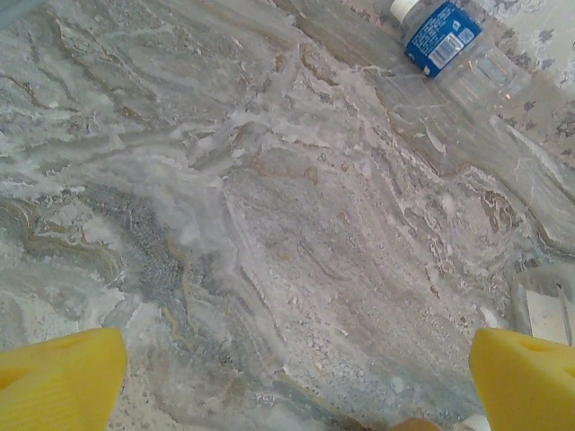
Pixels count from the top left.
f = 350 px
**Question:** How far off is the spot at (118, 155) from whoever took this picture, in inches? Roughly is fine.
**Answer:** About 9 in.

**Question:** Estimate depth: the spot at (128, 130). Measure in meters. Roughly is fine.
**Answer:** About 0.24 m.

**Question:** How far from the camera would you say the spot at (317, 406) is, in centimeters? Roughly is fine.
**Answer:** About 22 cm.

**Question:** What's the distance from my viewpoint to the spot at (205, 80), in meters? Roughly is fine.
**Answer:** About 0.28 m.

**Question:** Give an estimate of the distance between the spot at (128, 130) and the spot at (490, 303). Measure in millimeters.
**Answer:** About 324 mm.

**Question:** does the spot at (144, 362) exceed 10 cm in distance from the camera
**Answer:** Yes.

